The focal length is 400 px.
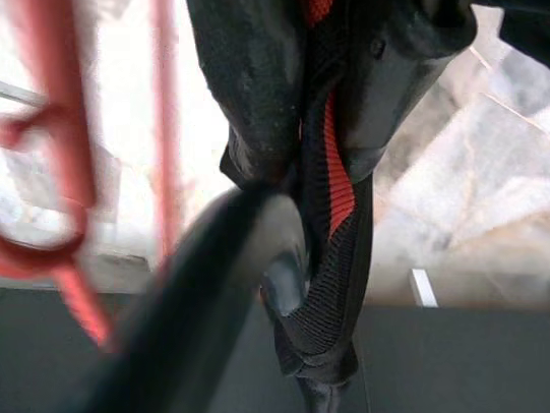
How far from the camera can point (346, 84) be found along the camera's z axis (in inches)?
2.48

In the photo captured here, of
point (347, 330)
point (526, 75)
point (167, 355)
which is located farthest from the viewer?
point (526, 75)

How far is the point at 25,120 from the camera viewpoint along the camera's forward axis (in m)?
0.105

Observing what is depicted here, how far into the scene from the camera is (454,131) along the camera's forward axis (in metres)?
0.829

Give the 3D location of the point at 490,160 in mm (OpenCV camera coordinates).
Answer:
(476, -103, 872)

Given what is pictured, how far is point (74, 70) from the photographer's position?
0.075 metres

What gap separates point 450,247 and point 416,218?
138 millimetres

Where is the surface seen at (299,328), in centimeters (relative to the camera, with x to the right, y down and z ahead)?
(0.7, 3.3, 10.9)

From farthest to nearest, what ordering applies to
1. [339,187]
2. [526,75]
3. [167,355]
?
[526,75], [339,187], [167,355]

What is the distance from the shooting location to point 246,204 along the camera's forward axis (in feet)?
0.203

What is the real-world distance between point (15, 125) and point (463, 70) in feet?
2.680

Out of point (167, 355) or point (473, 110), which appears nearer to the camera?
point (167, 355)

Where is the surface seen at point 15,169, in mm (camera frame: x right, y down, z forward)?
(-611, -88, 976)

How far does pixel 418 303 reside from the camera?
99.8 centimetres

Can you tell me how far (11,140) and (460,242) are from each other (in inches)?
41.01

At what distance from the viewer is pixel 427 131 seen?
830 mm

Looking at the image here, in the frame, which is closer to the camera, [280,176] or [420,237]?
[280,176]

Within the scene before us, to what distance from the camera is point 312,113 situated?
6.4 cm

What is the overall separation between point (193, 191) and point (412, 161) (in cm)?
50.4

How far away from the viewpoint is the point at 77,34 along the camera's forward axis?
0.074 m

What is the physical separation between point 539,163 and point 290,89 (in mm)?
1009
